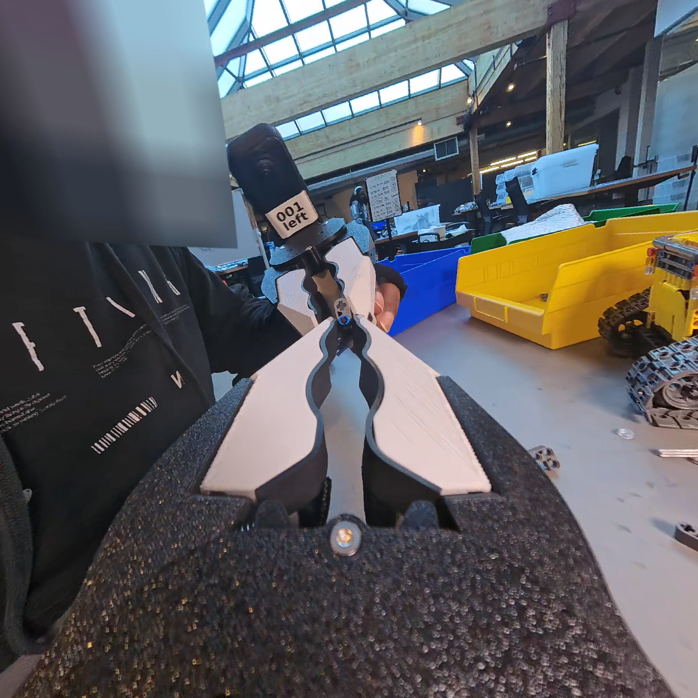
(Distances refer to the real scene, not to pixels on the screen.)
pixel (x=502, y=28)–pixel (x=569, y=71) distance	2197 mm.
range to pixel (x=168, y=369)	282 mm.
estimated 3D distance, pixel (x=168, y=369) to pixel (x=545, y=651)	315 mm.
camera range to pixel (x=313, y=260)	235 mm.
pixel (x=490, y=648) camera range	40 mm.
